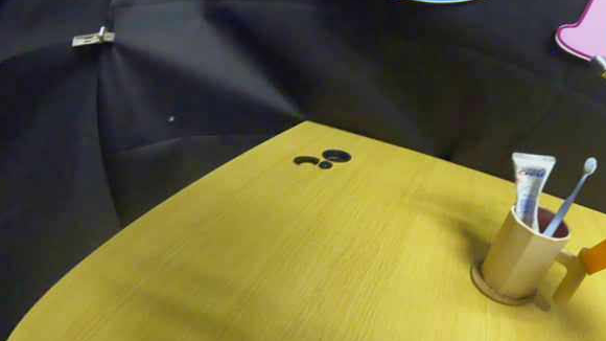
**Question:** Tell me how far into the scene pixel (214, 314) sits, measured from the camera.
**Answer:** Estimated at 11 in.

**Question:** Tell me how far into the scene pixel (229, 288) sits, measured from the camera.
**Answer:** Estimated at 13 in.

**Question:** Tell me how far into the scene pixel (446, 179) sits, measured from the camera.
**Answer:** Estimated at 23 in.

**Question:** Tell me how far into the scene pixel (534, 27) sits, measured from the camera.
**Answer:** Estimated at 16 in.

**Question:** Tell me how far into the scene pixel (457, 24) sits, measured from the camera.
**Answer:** Estimated at 19 in.

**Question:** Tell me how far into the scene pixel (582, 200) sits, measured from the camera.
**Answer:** Estimated at 20 in.

